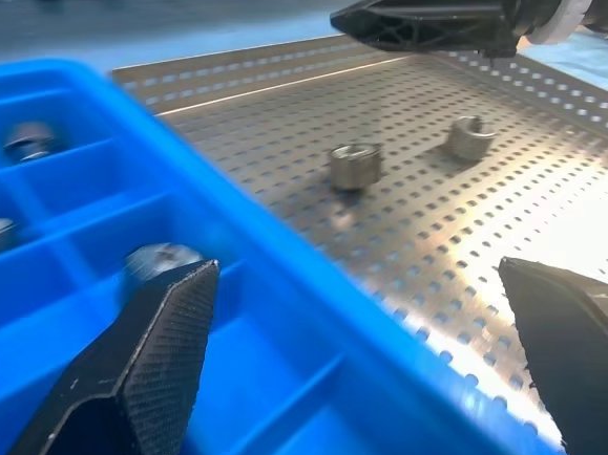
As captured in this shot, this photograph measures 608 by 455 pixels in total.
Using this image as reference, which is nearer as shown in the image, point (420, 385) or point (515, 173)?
point (420, 385)

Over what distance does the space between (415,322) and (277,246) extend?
0.102m

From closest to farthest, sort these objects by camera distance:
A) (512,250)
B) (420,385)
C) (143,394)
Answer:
(143,394) < (420,385) < (512,250)

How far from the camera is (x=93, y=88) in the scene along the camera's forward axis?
22.6 centimetres

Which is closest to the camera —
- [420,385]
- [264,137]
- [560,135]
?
[420,385]

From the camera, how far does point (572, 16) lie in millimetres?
173

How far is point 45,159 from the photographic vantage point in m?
0.197

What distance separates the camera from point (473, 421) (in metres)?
0.116

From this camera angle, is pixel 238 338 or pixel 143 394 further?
pixel 238 338

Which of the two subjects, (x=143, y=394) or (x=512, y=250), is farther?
(x=512, y=250)

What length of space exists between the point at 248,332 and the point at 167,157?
8.7cm

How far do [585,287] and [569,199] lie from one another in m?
0.302

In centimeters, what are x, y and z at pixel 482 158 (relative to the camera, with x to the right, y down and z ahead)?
(15.6, -6.0, 35.7)

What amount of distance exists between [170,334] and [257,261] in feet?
0.288

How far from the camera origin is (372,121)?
39.1 centimetres

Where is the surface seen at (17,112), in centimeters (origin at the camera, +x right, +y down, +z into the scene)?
(-15.4, -6.2, 22.3)

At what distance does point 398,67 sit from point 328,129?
7.75 inches

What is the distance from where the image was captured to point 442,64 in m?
0.534

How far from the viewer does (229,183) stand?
17.9 centimetres

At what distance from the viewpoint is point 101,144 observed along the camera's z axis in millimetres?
212

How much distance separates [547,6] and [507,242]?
150mm

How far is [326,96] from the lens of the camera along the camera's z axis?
1.367 feet

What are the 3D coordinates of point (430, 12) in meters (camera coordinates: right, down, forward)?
(0.056, -0.097, 0.183)
